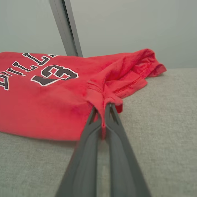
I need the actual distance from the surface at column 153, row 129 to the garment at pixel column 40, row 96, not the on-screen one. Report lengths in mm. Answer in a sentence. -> The surface at column 153, row 129 and the garment at pixel column 40, row 96 are 148 millimeters apart.
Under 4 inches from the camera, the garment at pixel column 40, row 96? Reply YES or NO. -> NO
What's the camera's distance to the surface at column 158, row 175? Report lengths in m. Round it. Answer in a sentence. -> In this image, the depth of the surface at column 158, row 175 is roughly 0.11 meters.
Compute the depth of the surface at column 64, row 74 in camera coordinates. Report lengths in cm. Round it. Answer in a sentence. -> The distance between the lens and the surface at column 64, row 74 is 22 centimeters.
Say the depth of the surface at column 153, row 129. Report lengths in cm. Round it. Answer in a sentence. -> The surface at column 153, row 129 is at a depth of 14 centimeters.
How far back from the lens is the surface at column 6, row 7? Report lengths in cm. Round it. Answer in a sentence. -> The estimated depth of the surface at column 6, row 7 from the camera is 43 centimeters.
